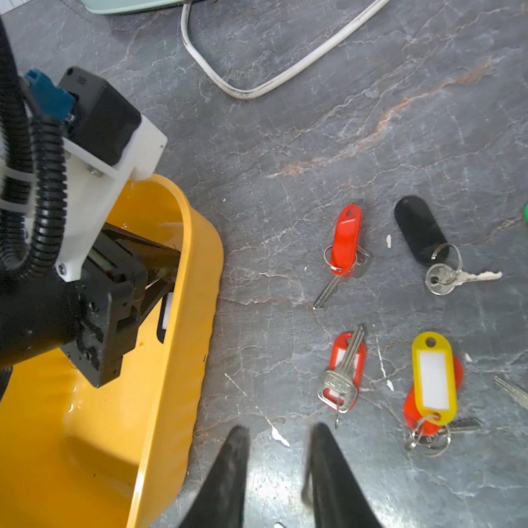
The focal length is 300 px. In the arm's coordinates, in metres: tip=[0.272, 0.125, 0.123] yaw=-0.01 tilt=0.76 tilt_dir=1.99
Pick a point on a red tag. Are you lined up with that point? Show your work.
Red tag: at (409, 409)
Where the gripper would land if lowered vertically: (343, 380)
Gap right in the image ≈ 0.039 m
Gap up in the image ≈ -0.014 m
Image right, in the arm's axes = (cos(yaw), sin(yaw)) = (cos(-0.01), sin(-0.01)) = (1.000, -0.010)
Image up, in the arm's axes = (-sin(yaw), cos(yaw)) = (0.010, 1.000)
Move = gap right · image right + gap up · image up = 0.039 · (1.000, -0.010) + (-0.014) · (0.010, 1.000) = (0.039, -0.014) m
New position = tip + move = (0.272, 0.125) + (0.039, -0.014) = (0.311, 0.111) m
Distance to move = √(0.039² + (-0.014)²) = 0.041 m
Lined up (within 0.02 m)? 0.041 ≥ 0.02, so no
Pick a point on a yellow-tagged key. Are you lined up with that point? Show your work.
Yellow-tagged key: at (435, 397)
Where the gripper would land if lowered vertically: (343, 380)
Gap right in the image ≈ 0.054 m
Gap up in the image ≈ -0.004 m
Image right, in the arm's axes = (cos(yaw), sin(yaw)) = (cos(-0.01), sin(-0.01)) = (1.000, -0.010)
Image up, in the arm's axes = (-sin(yaw), cos(yaw)) = (0.010, 1.000)
Move = gap right · image right + gap up · image up = 0.054 · (1.000, -0.010) + (-0.004) · (0.010, 1.000) = (0.054, -0.005) m
New position = tip + move = (0.272, 0.125) + (0.054, -0.005) = (0.326, 0.120) m
Distance to move = √(0.054² + (-0.005)²) = 0.054 m
Lined up (within 0.02 m)? 0.054 ≥ 0.02, so no
